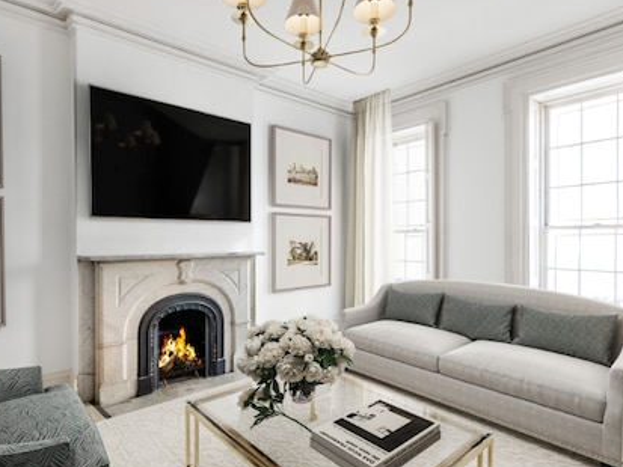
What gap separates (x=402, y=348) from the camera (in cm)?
313

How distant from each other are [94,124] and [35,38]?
2.40 feet

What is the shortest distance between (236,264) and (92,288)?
4.22 ft

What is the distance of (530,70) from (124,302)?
404 cm

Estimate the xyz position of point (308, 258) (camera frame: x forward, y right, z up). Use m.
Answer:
(4.75, -0.05, -0.30)

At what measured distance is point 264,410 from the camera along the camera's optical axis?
1.86 meters

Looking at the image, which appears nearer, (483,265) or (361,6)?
(361,6)

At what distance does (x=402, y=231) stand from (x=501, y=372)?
256cm

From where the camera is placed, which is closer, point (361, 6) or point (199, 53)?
point (361, 6)

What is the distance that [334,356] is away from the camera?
1.96 m

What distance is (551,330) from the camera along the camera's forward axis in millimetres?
2784

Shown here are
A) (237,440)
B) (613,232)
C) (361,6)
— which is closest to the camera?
(237,440)

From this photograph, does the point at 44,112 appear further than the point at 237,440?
Yes

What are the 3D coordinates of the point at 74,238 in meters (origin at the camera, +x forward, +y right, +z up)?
(2.99, -1.81, -0.04)

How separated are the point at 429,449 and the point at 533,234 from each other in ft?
9.11

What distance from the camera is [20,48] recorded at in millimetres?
2872

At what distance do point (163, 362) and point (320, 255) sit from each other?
7.20 ft

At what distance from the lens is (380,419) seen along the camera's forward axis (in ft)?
5.77

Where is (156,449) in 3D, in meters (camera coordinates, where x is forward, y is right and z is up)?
(2.34, -0.94, -1.31)

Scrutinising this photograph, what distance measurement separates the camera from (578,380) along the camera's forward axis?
2.32 m

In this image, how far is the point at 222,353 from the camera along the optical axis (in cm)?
376

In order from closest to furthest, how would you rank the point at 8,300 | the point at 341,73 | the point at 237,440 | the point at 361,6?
the point at 237,440
the point at 361,6
the point at 8,300
the point at 341,73

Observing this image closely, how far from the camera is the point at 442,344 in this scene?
3033mm
